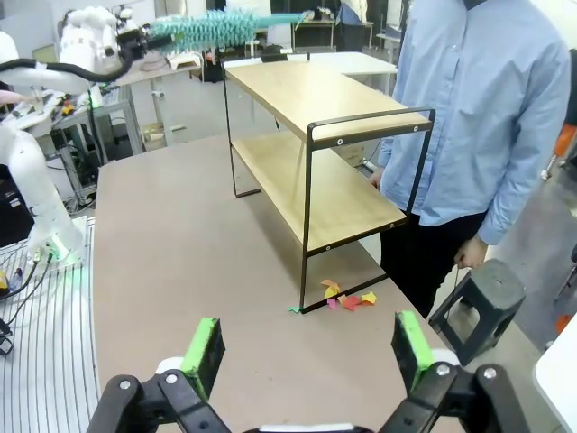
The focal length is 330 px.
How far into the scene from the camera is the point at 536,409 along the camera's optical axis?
0.91 m

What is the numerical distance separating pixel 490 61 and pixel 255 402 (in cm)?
69.8

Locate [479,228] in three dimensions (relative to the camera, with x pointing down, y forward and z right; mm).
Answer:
(6, 671, 460)

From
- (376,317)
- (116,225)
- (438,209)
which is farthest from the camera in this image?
(116,225)

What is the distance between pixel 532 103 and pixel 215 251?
719 millimetres

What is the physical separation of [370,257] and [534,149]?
0.41 meters

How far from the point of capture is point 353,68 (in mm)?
1707

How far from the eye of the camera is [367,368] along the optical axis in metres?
0.48

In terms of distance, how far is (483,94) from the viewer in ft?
1.57

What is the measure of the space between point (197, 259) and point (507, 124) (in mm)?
695

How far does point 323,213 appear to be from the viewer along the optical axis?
1.748ft

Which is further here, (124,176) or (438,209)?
(124,176)

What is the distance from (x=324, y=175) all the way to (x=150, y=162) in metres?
0.73

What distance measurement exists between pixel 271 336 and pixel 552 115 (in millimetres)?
648

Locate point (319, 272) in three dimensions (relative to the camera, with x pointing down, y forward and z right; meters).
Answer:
(0.093, 0.648, 0.076)

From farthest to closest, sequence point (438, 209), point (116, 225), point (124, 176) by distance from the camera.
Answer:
point (124, 176) → point (116, 225) → point (438, 209)

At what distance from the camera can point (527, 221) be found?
1.76 metres

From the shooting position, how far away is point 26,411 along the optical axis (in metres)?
0.49

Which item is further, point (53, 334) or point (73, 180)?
point (73, 180)

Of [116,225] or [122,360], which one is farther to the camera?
[116,225]

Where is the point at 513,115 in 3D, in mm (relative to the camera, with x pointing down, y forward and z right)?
(-204, 474, 426)

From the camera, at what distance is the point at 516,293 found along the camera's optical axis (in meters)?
0.94

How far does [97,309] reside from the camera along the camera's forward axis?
0.62 m
